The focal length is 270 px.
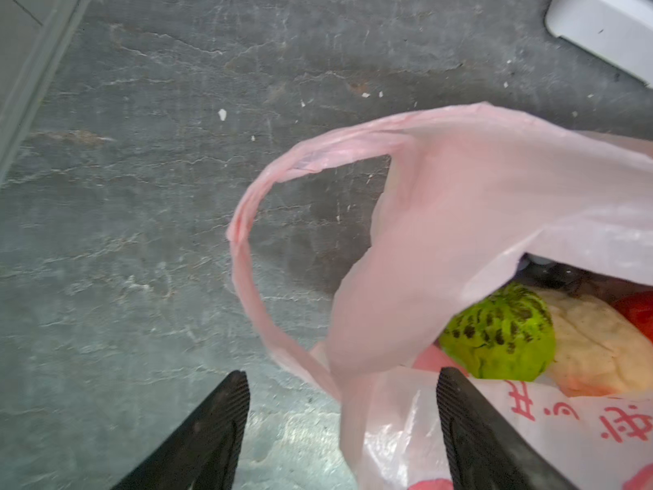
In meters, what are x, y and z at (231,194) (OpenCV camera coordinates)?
(-0.080, -0.041, 0.238)

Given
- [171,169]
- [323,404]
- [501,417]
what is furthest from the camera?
[171,169]

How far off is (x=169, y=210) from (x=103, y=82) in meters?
0.126

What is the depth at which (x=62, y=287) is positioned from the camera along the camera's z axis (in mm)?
231

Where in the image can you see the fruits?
[499,335]

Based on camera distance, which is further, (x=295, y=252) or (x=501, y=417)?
(x=295, y=252)

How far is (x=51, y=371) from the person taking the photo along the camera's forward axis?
0.735 ft

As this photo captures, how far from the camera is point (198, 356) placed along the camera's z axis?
22.4cm

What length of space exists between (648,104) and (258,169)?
389mm

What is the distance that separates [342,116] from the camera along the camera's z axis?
0.807 ft

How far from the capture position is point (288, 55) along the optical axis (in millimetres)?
253

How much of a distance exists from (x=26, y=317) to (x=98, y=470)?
120 millimetres

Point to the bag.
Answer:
(503,190)

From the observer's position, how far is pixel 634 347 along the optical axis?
0.158 m

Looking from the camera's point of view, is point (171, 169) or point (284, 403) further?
point (171, 169)

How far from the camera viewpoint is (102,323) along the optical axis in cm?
22.8

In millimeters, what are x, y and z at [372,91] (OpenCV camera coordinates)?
(44, -135, 249)

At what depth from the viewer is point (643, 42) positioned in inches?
8.64

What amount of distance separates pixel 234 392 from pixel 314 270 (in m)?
0.152
